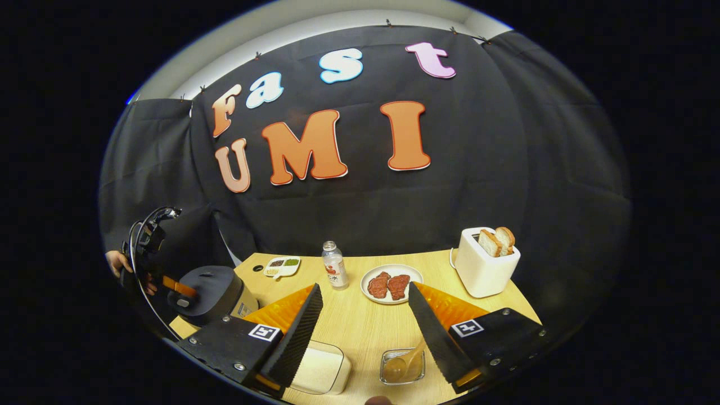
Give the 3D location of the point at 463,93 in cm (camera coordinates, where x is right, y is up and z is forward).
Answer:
(42.0, 52.5, 50.8)

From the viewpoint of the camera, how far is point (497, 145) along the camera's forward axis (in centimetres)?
55.1

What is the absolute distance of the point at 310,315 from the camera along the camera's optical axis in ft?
0.350

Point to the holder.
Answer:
[403, 365]

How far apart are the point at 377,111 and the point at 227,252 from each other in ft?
4.722

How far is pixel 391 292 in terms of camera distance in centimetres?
48.7

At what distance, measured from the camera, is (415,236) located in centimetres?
74.4

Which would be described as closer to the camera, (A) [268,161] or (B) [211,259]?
(A) [268,161]

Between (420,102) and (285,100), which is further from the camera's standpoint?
(285,100)

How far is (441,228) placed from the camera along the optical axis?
2.334 feet

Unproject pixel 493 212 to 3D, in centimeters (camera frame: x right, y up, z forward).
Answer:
(58.9, -2.9, 64.5)

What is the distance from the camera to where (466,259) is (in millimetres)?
446

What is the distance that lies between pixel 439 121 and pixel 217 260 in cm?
161.4

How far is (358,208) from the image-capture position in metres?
0.746

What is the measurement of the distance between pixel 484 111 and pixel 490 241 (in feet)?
1.963

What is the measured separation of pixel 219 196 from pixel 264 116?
2.239 ft

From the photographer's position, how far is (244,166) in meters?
0.786

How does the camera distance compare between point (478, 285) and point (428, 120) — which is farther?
point (428, 120)
